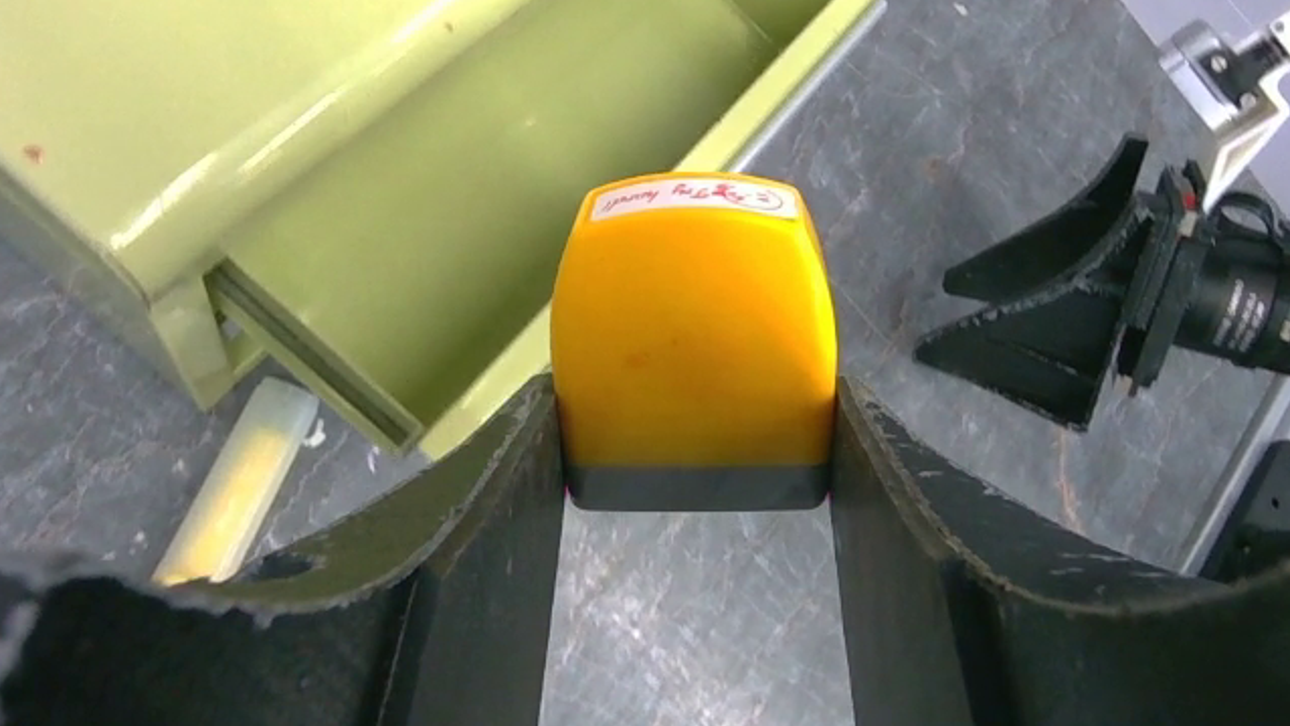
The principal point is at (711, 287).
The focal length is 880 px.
in camera coordinates (x right, y down, z forward), what is the position of the yellow stub? use millimetres.
(-2, 10, 125)
